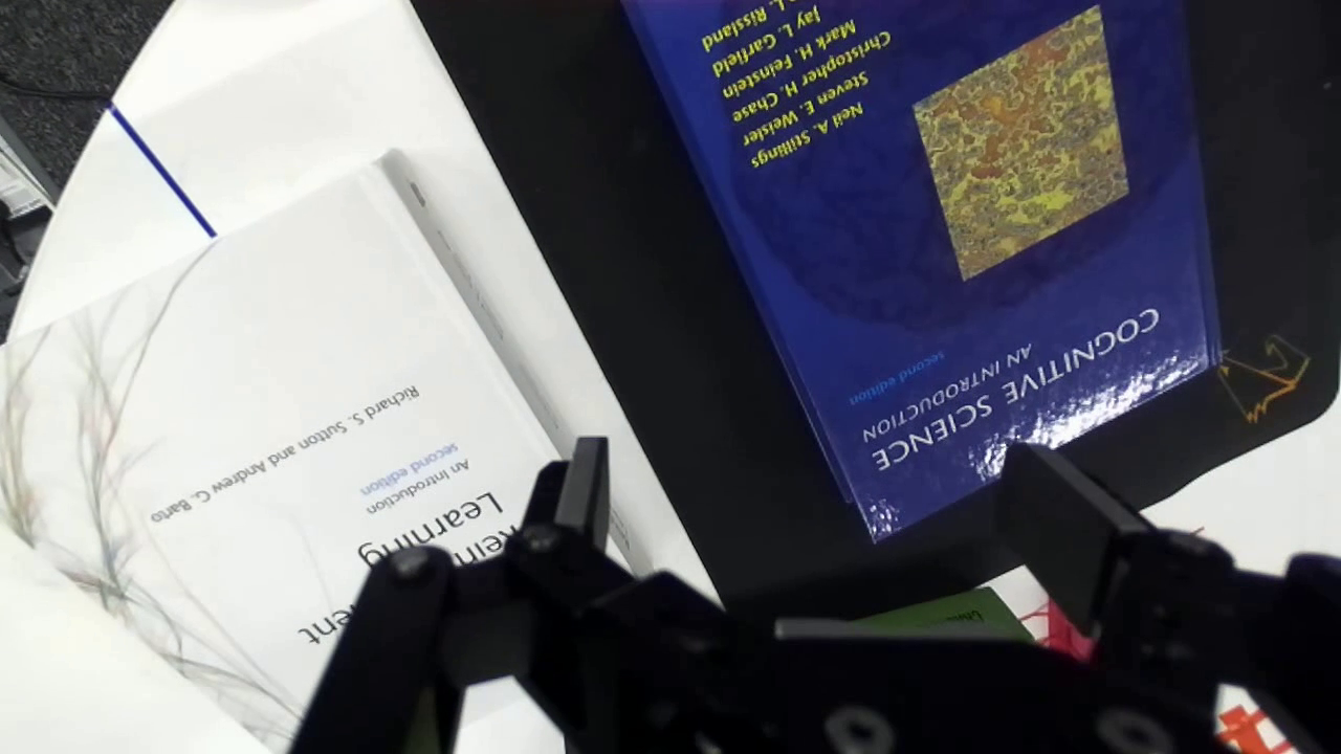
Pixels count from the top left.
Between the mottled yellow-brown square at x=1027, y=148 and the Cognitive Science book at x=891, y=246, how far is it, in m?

Just about 0.061 m.

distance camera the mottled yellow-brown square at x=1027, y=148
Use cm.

26.8 cm or so.

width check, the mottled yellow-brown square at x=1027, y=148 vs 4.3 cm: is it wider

yes

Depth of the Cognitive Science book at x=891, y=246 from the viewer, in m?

I'd say 0.274 m.

